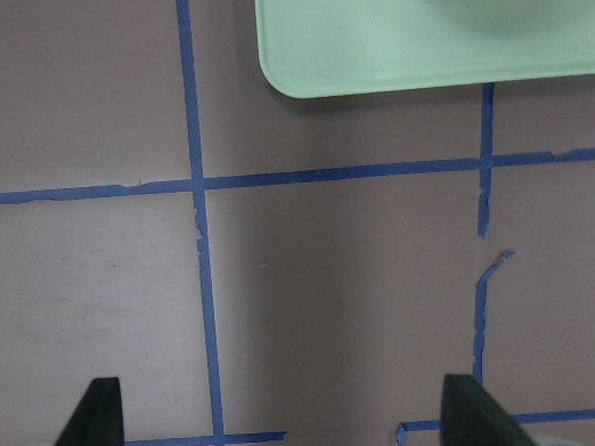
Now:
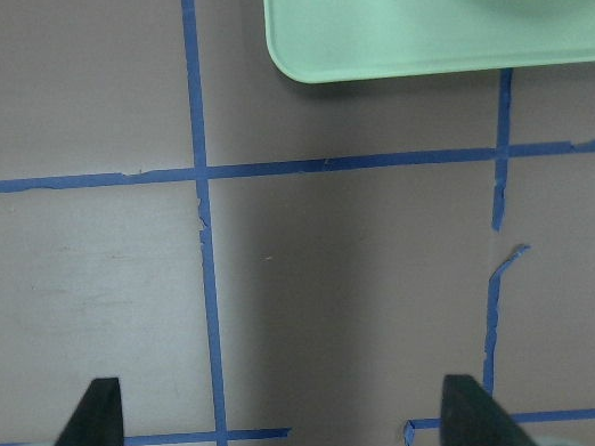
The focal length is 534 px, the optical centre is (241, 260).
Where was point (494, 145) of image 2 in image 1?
[477, 155]
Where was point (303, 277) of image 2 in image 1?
[297, 284]
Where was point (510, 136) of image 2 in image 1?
[493, 147]
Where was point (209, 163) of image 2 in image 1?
[205, 175]
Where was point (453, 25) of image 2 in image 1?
[436, 42]
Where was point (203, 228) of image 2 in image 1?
[200, 237]
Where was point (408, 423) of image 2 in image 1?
[400, 426]
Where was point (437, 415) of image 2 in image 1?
[431, 417]
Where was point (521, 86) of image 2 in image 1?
[502, 99]
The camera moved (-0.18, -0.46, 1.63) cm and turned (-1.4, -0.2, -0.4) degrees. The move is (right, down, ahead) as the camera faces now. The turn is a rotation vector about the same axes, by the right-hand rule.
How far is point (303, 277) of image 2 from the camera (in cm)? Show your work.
Same point in image 1: (297, 284)
Lens distortion: small
With the camera's turn undone = (297, 284) rotated by (1.4, 0.2, 0.4) degrees = (299, 271)
Parallax in y = 271 - 277 = -6 px, too small to triangulate
Depth by eye ≈ 45.1 cm
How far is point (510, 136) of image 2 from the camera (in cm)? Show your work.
Same point in image 1: (493, 147)
Lens distortion: small
With the camera's turn undone = (493, 147) rotated by (1.4, 0.2, 0.4) degrees = (498, 135)
Parallax in x = 498 - 510 = -12 px
Pixels from centre = 498 - 241 = 257 px
Depth = (focal length * move right - pixels from centre * move ahead) / parallax = (534 * (-0.18) - 257 * 1.63) / (-12) = (-96.12 - 418.91) / (-12) = -515.03 / (-12) = 42.9 cm
